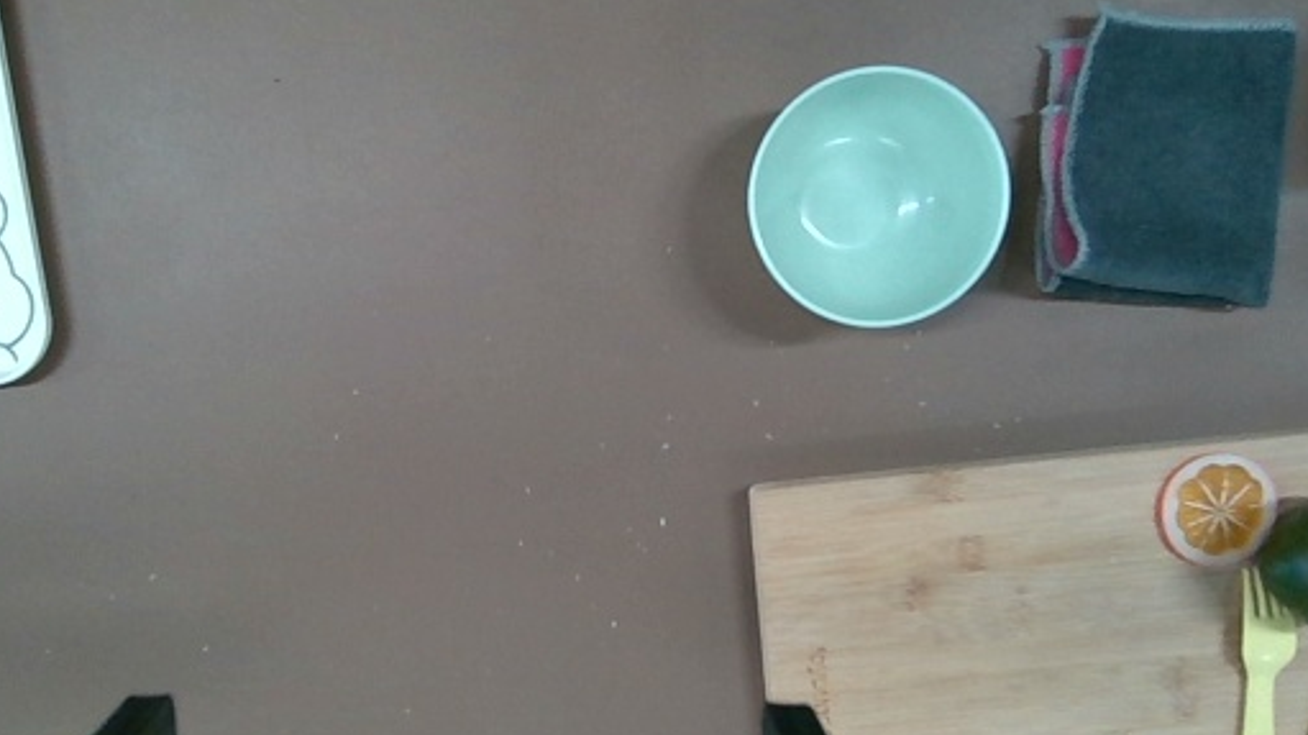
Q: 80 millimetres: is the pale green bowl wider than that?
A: yes
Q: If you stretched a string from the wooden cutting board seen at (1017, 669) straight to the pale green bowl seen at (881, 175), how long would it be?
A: 268 millimetres
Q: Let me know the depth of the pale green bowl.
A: 495 millimetres
